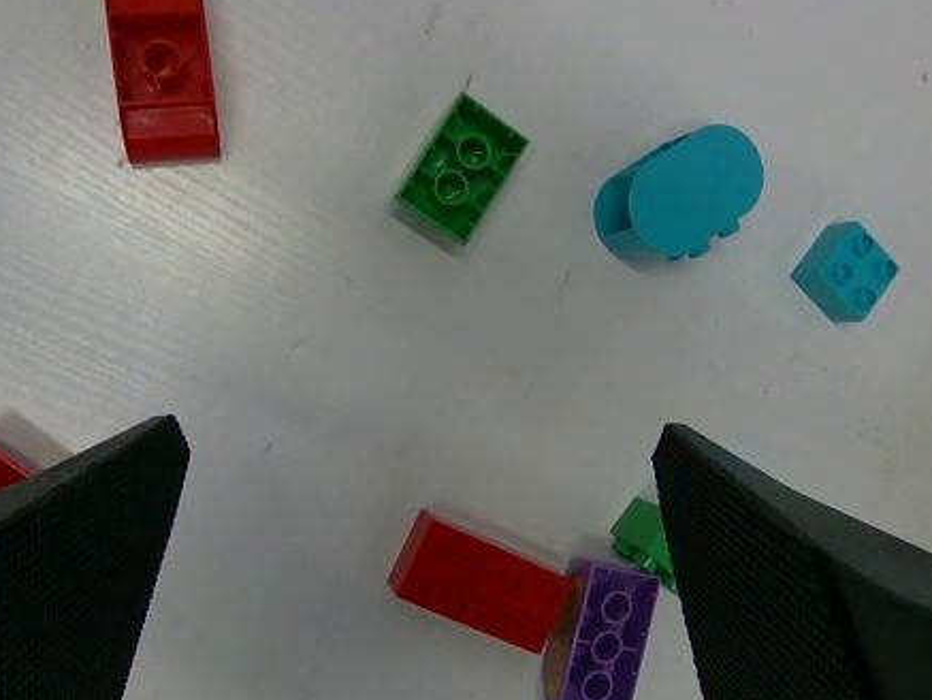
Which direction in the camera image, left or right, would you advise sending the gripper so it ends up farther from the small teal brick located at <847, 272>?
left
Is the small teal brick located at <847, 272> more or less of a hazard to an arm working on the left side of the view than to one on the right?
less
If I slice the image with a vertical cut through the gripper, which piece, right or left, would contain the purple lego located at <596, 649>?
right
